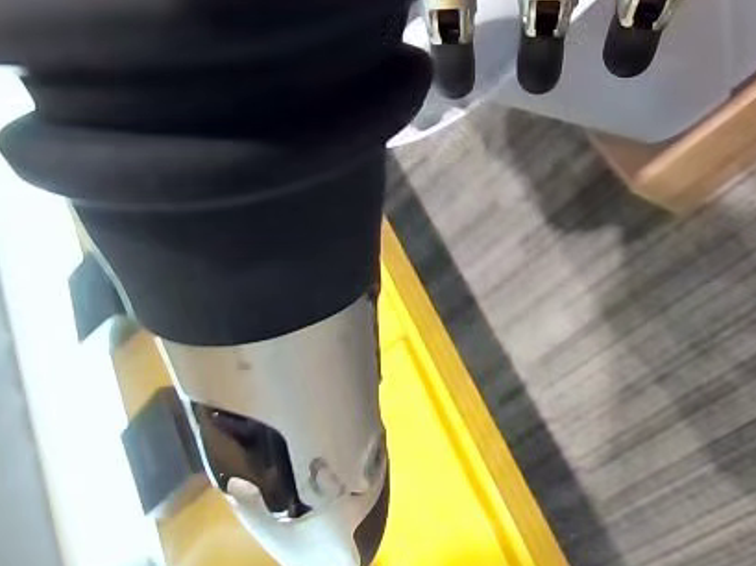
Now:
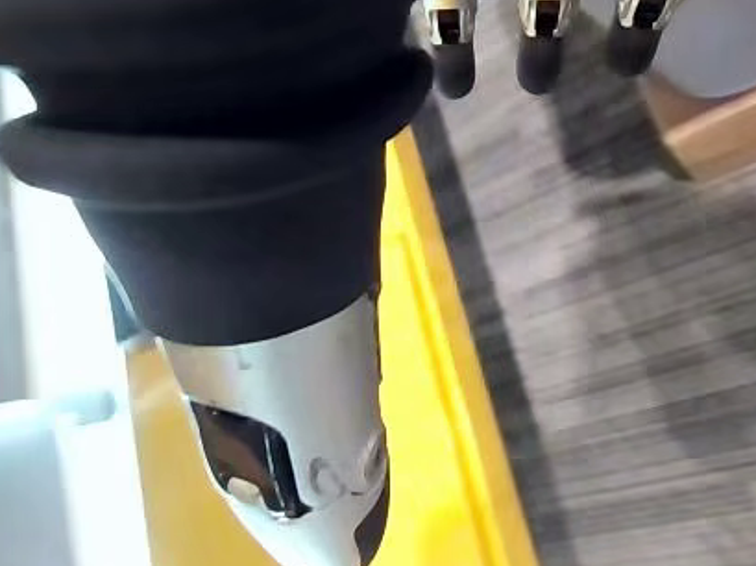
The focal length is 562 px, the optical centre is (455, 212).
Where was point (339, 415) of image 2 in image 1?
on the gripper
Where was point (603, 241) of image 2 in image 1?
[603, 291]
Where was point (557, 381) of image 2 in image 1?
[594, 445]
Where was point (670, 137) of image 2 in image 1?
[638, 180]
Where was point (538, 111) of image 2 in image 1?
[512, 179]
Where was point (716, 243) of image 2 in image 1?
[710, 268]
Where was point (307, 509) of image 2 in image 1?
on the gripper
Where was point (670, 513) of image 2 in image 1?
[742, 558]
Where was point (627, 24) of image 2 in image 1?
on the gripper
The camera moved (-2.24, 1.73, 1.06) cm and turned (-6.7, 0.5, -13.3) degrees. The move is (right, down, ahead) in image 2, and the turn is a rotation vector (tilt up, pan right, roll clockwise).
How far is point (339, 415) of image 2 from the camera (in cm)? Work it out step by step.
In image 1: it moves with the camera, so can't triangulate
Depth by eye ≈ 7.2 cm
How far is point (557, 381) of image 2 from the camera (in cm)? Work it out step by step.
In image 1: (594, 445)
Lens distortion: small
Corrected for the turn = (594, 445) rotated by (6.7, -0.5, 13.3) degrees = (536, 395)
Parallax in x = 536 - 557 = -21 px
Pixels from centre = 536 - 455 = 81 px
Depth = (focal length × move right - pixels from centre × move ahead) / parallax = (562 × (-2.24) - 81 × 1.06) / (-21) = (-1258.88 - 85.86) / (-21) = -1344.74 / (-21) = 64.0 cm
